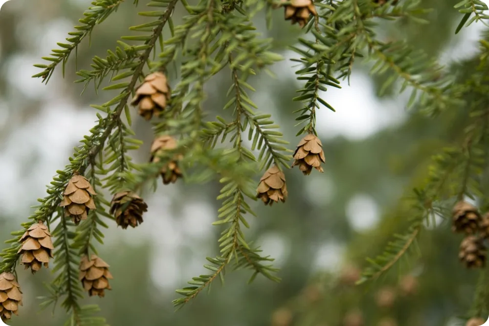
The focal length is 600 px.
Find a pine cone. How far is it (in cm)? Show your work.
Location: (36, 247)
Edges: (33, 273), (39, 221)
Span in pixels = sqrt((39 - 33)^2 + (273 - 221)^2) = 52 px
Physical span ≈ 2.0 cm
Distance from the camera = focal length * physical span / span in pixels = 600 * 2.0 / 52 = 23.1 cm
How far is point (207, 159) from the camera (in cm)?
18.3
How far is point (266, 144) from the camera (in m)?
0.23
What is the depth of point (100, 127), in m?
0.23
